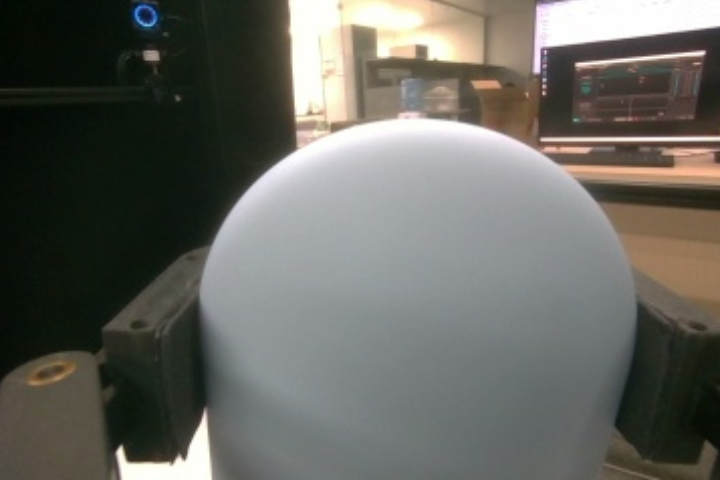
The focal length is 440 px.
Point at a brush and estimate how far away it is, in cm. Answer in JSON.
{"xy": [416, 307], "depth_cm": 6.6}
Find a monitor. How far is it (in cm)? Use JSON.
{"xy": [644, 91], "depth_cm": 151.9}
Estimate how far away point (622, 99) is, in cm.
156.1
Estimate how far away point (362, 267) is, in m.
0.068
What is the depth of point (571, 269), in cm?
6.8
